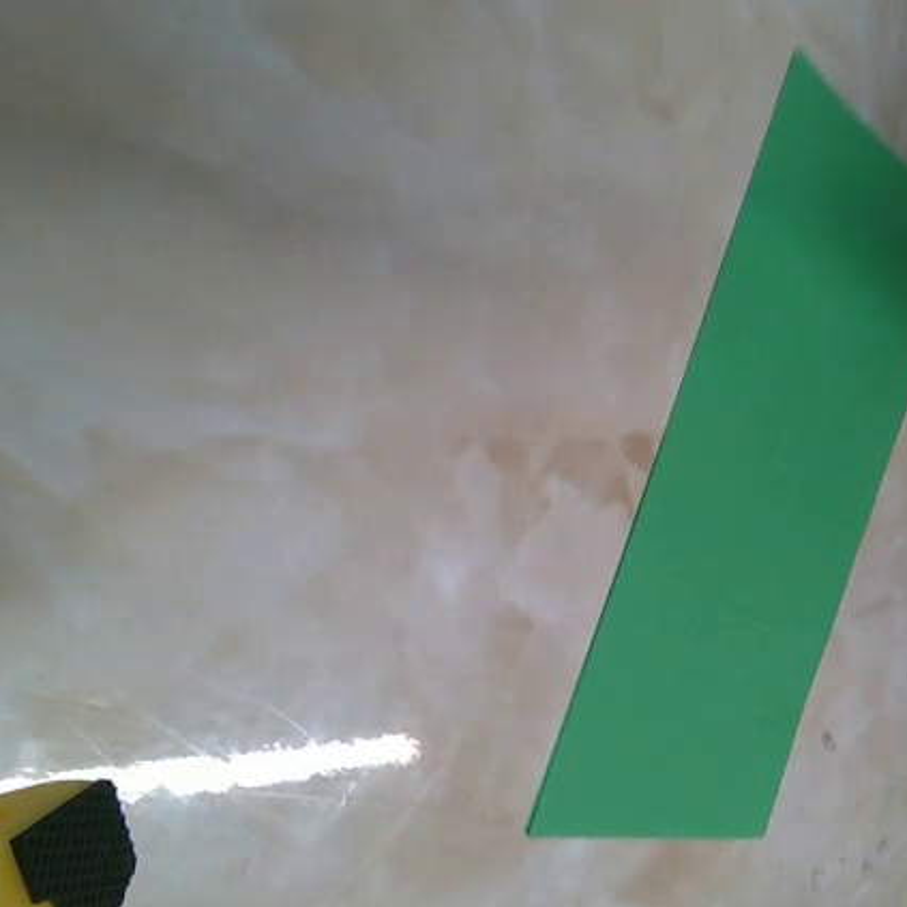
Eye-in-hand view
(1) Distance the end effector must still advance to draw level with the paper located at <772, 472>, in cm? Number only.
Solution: 13.6
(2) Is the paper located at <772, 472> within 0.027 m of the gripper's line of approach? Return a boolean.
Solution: false
